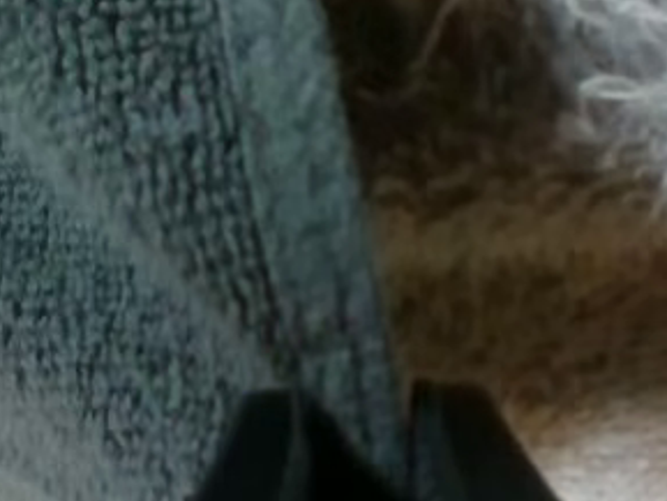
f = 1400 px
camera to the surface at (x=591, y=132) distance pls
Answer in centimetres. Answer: It's about 13.2 cm away.
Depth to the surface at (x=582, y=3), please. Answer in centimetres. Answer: About 12.8 cm.
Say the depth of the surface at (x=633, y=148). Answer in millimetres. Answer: Around 130 mm.
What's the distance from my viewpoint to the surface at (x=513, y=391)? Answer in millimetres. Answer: Maybe 147 mm.
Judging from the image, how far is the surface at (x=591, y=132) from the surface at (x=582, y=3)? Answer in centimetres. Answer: They're about 1.2 cm apart.
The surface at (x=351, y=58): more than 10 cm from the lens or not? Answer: yes
